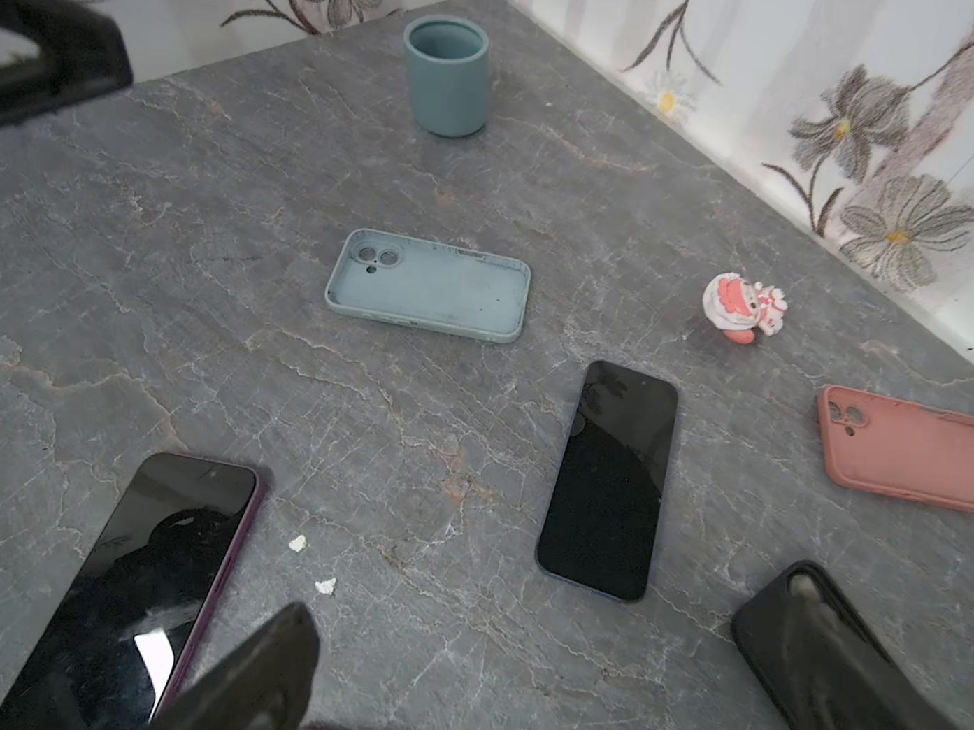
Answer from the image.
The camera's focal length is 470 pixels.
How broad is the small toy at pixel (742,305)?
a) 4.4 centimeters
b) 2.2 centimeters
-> a
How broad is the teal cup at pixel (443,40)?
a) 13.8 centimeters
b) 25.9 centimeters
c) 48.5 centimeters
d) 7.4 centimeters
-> d
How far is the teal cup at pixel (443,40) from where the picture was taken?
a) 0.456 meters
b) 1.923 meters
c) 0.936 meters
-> a
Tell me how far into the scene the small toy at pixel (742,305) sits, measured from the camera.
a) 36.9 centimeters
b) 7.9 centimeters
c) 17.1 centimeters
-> a
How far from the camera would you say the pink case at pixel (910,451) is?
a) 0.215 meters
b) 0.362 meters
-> b
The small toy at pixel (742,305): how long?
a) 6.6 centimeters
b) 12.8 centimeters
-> a
